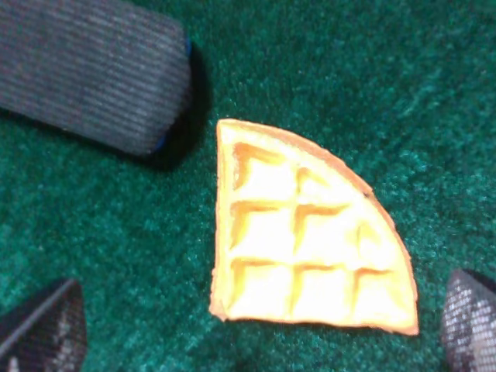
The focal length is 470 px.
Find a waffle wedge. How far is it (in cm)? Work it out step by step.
Pixel: (306, 263)
Edges: (215, 218), (397, 233)
Span in the image = sqrt((397 - 215)^2 + (233 - 218)^2) = 183 px
True span ≈ 7.2 cm
Depth = focal length * true span / span in the image = 470 * 7.2 / 183 = 18.5 cm
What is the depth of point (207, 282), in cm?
21.9
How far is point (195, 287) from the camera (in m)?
0.219
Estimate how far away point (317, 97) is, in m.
0.207
